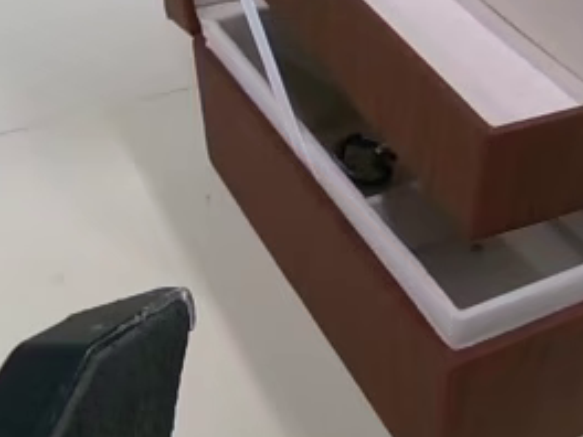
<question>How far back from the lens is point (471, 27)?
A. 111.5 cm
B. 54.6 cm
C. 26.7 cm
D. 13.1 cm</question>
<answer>C. 26.7 cm</answer>
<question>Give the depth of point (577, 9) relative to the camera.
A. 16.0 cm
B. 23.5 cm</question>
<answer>B. 23.5 cm</answer>
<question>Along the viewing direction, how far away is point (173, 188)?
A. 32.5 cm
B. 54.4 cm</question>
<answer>A. 32.5 cm</answer>
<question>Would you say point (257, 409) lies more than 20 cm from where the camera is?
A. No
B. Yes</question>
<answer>B. Yes</answer>
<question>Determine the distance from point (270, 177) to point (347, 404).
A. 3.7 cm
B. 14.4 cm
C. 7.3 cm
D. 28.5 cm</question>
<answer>C. 7.3 cm</answer>
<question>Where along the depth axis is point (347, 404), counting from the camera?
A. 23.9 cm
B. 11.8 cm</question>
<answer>A. 23.9 cm</answer>
